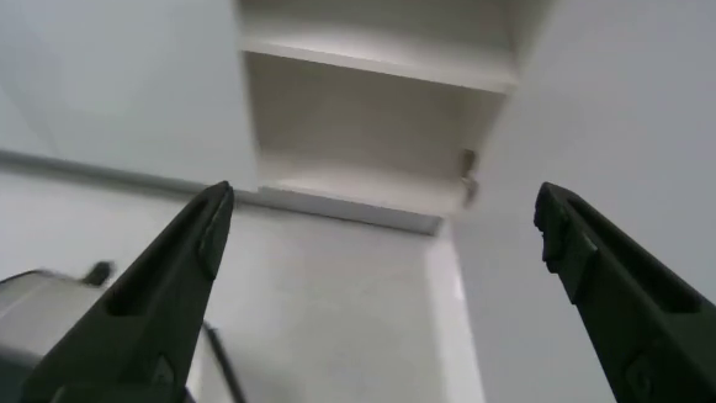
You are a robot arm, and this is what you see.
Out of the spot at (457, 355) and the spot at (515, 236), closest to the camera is the spot at (515, 236).
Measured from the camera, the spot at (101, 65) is 22.5 inches away.
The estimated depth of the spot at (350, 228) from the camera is 33.1 inches.
